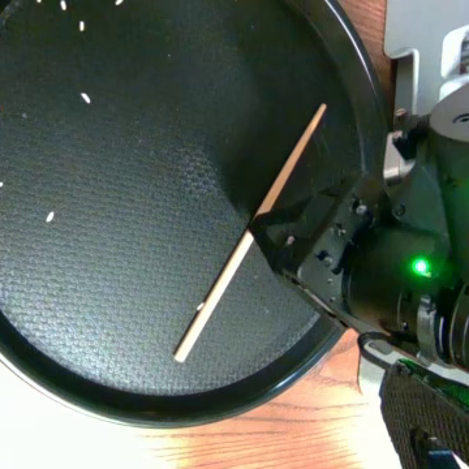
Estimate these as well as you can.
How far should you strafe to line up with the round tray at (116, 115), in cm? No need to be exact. Left: 5 centimetres.
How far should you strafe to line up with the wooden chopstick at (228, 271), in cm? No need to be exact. Right: 3 centimetres.
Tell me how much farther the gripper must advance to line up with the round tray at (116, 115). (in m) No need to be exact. 0.22 metres.
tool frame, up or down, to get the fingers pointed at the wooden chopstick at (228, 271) Down.
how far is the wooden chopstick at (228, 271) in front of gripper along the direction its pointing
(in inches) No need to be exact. 8 inches.
